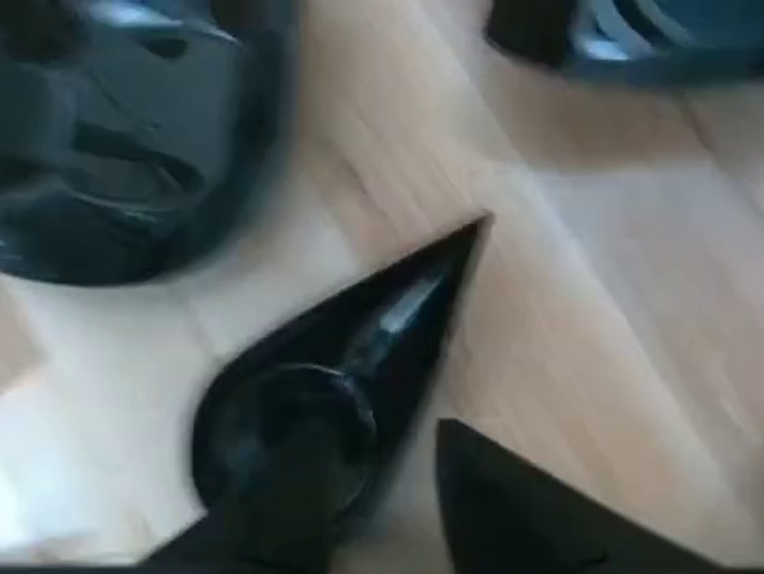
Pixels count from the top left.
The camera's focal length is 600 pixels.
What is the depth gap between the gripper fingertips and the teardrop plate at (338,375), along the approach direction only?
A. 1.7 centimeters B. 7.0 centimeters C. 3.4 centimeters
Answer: C. 3.4 centimeters
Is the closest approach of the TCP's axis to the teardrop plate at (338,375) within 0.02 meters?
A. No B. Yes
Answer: B. Yes
